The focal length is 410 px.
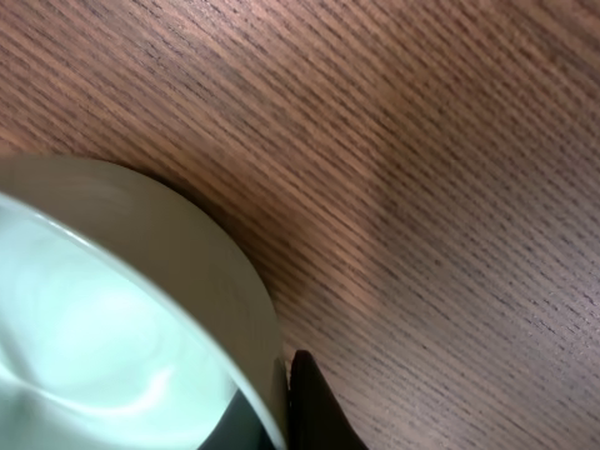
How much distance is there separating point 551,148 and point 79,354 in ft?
0.41

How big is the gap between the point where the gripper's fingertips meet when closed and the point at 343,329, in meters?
0.02

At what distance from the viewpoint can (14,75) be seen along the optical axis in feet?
0.30

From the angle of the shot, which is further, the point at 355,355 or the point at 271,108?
the point at 355,355

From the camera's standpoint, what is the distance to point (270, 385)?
71 millimetres

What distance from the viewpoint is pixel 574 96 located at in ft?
0.28

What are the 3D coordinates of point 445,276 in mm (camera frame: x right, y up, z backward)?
(37, -13, -103)

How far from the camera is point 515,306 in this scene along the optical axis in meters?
0.10

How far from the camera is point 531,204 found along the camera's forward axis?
94mm

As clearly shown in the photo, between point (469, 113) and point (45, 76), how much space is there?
3.75 inches

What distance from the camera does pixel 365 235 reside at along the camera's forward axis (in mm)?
101

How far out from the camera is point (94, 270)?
0.336 ft

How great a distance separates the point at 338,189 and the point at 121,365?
7.3 centimetres

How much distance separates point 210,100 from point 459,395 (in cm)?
10.5

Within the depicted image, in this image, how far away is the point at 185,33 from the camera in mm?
85

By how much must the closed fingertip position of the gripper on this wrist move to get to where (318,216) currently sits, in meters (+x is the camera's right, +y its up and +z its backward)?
(0.008, 0.036, -0.004)

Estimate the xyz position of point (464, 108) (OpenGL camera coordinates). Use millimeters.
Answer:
(35, 25, -87)

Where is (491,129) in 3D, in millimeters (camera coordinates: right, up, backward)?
(41, 21, -88)

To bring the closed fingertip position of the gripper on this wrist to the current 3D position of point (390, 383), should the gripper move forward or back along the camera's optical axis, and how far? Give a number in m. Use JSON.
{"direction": "forward", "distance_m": 0.023}

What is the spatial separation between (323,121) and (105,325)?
0.08 metres

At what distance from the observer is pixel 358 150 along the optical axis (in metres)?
0.09

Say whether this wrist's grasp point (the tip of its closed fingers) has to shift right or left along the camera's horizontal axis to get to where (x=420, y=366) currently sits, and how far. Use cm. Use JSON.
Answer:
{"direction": "right", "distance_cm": 3.7}

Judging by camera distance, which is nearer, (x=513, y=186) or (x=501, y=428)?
(x=513, y=186)

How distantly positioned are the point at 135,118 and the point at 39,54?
0.03m

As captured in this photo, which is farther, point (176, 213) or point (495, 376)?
point (495, 376)
